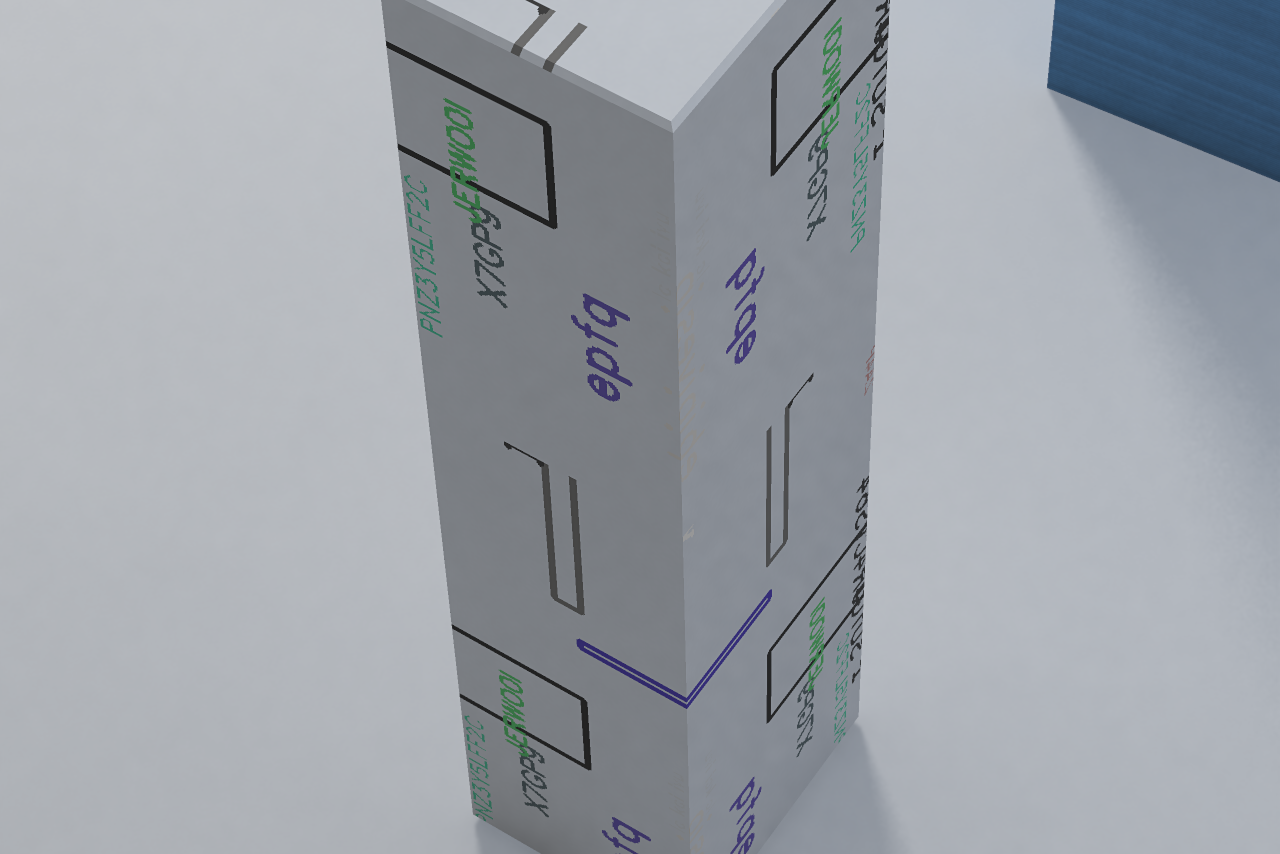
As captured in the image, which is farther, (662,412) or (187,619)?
(187,619)

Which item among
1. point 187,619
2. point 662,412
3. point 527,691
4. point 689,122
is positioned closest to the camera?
point 689,122

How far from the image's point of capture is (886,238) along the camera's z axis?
0.682m

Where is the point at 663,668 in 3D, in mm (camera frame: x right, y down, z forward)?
(3, 33, 541)

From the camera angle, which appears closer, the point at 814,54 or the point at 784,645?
the point at 814,54

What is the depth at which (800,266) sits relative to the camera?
0.502 metres

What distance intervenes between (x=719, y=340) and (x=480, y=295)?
0.032 metres

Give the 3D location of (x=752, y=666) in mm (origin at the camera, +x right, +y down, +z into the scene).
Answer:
(16, 35, 563)

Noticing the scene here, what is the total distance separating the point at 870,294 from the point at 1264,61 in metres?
0.160

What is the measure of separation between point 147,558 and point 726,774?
0.121 metres

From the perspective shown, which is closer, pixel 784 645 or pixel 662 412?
pixel 662 412

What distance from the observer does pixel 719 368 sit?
494 millimetres

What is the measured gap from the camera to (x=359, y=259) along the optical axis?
0.681 meters

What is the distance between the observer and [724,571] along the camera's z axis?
0.532 metres

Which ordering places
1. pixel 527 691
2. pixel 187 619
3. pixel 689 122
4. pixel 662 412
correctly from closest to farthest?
pixel 689 122, pixel 662 412, pixel 527 691, pixel 187 619

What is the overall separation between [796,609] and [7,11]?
228 mm

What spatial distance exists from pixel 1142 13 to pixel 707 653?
0.601 ft

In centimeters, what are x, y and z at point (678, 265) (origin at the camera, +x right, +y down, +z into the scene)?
(0.5, -1.9, 46.5)

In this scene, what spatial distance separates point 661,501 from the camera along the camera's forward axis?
50.7 centimetres

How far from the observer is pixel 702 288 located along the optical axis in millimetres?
475

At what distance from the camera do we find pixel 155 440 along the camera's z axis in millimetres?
660

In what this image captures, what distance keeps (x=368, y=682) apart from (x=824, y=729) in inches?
2.98

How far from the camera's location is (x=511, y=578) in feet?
1.799
